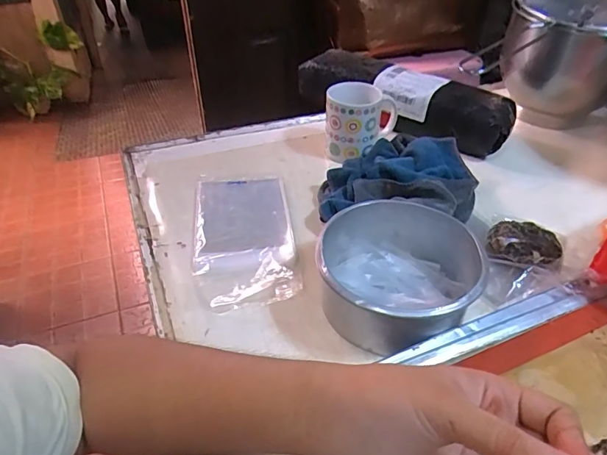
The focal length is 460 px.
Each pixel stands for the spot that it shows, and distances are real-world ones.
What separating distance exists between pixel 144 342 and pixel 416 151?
43.1cm

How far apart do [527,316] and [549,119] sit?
1.794 feet

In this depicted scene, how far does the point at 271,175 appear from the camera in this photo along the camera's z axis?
67.0cm

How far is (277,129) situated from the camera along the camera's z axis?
2.590ft

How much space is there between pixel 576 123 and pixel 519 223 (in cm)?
39.0

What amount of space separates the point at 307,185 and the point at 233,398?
0.41m

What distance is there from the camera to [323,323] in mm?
459

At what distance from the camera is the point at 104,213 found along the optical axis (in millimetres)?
2119

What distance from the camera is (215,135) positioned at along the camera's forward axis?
0.77m

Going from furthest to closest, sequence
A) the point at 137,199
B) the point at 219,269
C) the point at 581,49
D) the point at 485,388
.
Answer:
the point at 581,49 → the point at 137,199 → the point at 219,269 → the point at 485,388

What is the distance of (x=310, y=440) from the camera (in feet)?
0.89

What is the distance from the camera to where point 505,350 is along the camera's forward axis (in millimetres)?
395

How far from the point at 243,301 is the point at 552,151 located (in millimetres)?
594

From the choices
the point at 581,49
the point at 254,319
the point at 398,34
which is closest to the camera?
the point at 254,319

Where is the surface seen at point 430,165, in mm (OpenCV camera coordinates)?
(170, -82, 610)

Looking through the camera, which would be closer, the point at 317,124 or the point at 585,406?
the point at 585,406

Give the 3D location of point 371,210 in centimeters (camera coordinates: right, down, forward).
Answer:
(7.6, -1.8, 50.8)

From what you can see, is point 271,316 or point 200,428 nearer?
point 200,428

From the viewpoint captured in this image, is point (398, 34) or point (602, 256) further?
point (398, 34)

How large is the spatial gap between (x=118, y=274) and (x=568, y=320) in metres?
1.64

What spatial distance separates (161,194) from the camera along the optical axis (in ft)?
2.13

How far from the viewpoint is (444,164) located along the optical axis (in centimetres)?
63.0

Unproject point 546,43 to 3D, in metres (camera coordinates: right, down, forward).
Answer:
(0.405, -0.307, 0.772)
